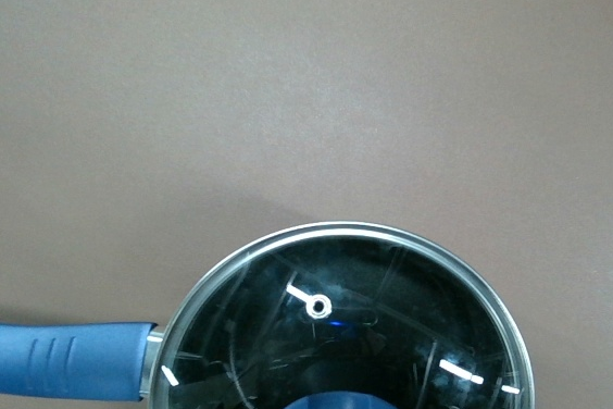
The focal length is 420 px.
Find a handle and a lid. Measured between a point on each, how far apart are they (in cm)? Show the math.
Handle: pixel (71, 362), depth ≈ 18.2 cm
Lid: pixel (337, 306), depth ≈ 17.3 cm
Gap in the image plane ≈ 11.9 cm
Depth gap = 18.2 - 17.3 = 0.9 cm
Total distance = √(gap in the image plane² + depth gap²) = √(11.9² + 0.9²) = 11.9 cm
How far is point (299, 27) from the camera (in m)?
0.24
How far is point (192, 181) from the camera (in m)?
0.25
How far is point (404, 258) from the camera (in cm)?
17.1
